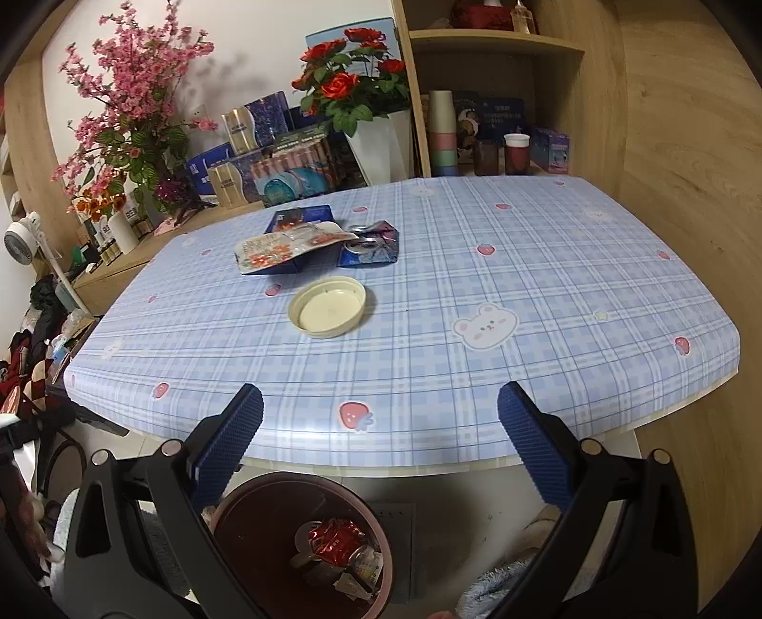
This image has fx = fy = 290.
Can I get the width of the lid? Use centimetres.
9.0cm
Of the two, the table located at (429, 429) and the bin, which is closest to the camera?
the table
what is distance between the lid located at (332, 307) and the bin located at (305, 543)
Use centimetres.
45.6cm
